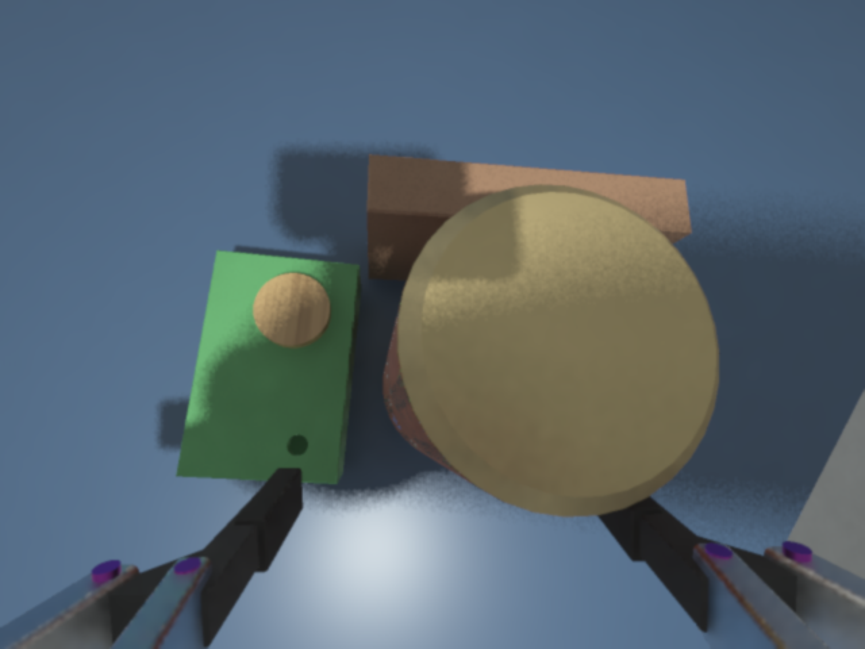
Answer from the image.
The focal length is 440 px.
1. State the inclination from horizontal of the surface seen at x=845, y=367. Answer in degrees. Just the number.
0
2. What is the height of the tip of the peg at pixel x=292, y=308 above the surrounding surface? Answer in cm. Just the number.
0.6
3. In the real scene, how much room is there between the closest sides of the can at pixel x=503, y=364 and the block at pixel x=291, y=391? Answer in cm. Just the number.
1.3
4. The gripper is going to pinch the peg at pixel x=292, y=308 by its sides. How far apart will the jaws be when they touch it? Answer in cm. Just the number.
2.7
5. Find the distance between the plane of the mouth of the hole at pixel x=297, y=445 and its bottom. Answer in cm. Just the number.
0.6
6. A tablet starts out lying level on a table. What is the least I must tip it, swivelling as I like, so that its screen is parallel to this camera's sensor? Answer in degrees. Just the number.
14
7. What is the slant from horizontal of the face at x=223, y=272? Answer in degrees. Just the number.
0
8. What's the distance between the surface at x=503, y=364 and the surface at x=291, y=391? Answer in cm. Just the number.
10.4
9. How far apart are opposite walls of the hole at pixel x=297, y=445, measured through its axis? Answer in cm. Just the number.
0.7
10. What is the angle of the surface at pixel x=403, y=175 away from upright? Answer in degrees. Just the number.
90
